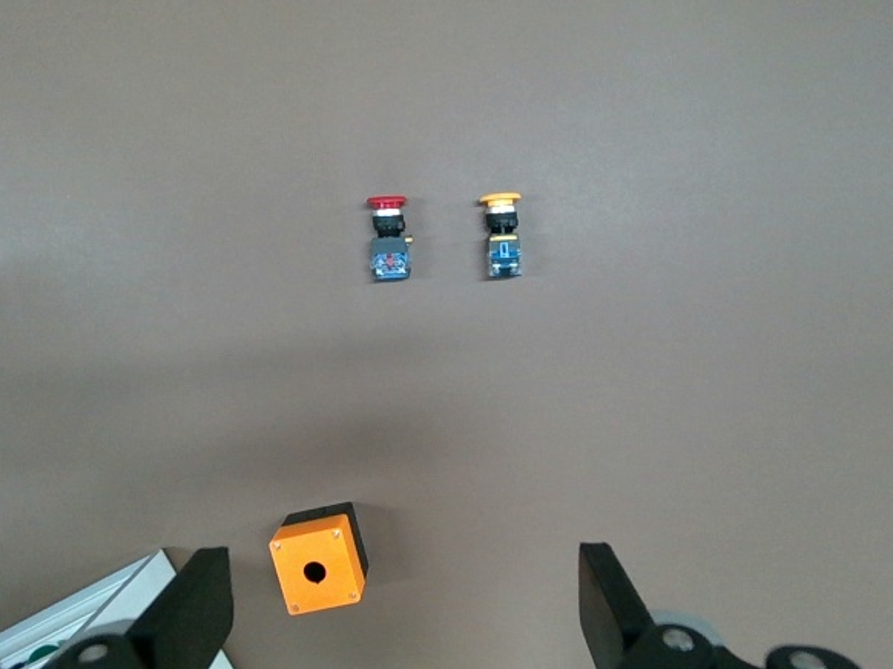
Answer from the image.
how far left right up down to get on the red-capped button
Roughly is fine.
left: 2 inches; up: 6 inches
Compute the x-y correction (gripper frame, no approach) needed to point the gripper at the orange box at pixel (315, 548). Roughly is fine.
left: 4 inches; down: 7 inches
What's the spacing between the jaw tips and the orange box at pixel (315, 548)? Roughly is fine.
17 inches
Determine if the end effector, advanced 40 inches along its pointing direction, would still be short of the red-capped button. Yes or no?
no
